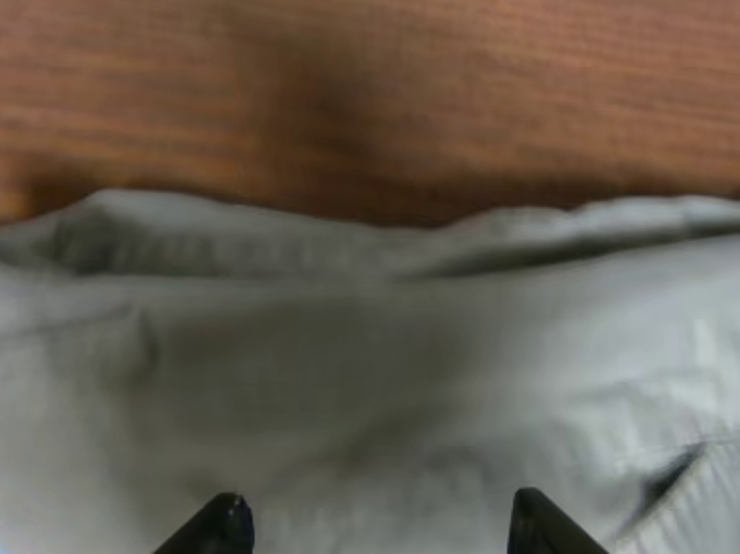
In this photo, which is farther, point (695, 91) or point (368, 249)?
point (695, 91)

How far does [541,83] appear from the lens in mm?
231

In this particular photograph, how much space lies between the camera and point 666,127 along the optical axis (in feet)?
0.771

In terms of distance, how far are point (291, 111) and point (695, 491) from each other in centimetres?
17.3

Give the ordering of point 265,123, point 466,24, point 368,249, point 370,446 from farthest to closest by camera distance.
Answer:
point 466,24 → point 265,123 → point 368,249 → point 370,446

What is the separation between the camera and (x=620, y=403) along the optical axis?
0.611 feet

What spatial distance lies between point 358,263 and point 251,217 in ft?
0.112

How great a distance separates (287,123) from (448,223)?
6.3 cm

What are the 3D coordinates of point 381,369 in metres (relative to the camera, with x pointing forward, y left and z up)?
(0.167, -0.003, -0.024)

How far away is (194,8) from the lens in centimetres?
21.8

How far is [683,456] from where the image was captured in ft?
0.629

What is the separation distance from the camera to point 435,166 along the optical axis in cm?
21.7

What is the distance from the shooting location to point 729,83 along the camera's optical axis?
24.4cm

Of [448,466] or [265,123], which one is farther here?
[265,123]

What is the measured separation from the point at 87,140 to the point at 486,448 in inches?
5.99

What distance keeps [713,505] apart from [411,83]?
0.543 feet

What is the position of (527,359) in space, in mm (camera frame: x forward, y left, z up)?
(179, -44, -23)

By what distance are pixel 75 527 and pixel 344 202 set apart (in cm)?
12.0

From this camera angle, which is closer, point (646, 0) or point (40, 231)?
point (40, 231)

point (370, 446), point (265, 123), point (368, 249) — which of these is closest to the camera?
point (370, 446)

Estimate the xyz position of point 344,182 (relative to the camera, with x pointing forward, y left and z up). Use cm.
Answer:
(21.1, 0.8, 3.1)

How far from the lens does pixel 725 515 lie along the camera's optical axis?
190 mm

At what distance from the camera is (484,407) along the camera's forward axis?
17.4 cm
